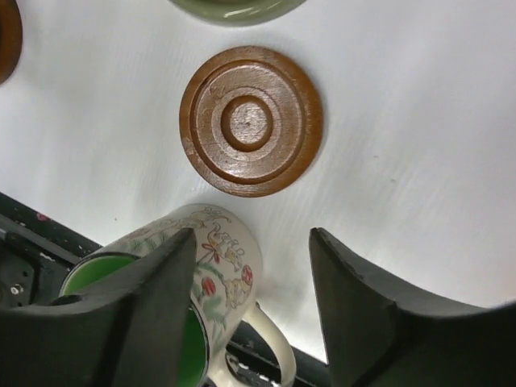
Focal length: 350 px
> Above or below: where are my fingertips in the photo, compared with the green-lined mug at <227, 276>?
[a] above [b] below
a
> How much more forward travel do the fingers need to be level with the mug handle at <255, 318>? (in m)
0.010 m.
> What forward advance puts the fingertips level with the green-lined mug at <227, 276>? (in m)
0.018 m.
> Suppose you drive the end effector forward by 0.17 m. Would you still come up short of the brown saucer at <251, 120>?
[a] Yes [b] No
b
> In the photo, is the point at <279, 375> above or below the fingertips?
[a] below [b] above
a
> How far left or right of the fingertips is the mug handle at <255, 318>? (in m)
Right by 0.002 m.
